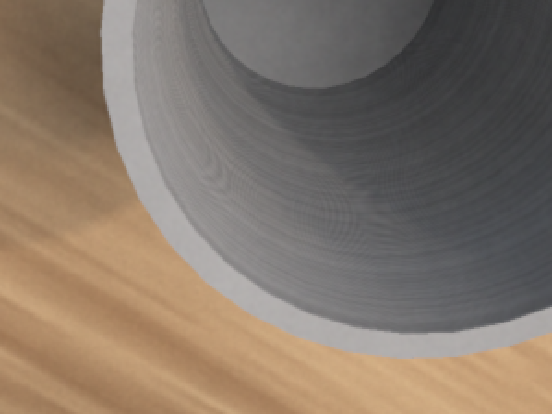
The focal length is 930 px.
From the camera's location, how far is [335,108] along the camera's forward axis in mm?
159

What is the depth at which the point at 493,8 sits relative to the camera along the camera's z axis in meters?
0.14

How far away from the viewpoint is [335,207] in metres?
0.13

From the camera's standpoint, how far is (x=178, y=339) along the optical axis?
18.5 centimetres

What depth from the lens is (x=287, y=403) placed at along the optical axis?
0.635 feet

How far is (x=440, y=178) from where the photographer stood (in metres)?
0.13

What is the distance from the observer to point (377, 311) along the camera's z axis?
0.10 m

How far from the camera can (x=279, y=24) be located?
0.16 meters

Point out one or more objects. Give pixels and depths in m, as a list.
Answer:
- cup [434,39]: 0.159 m
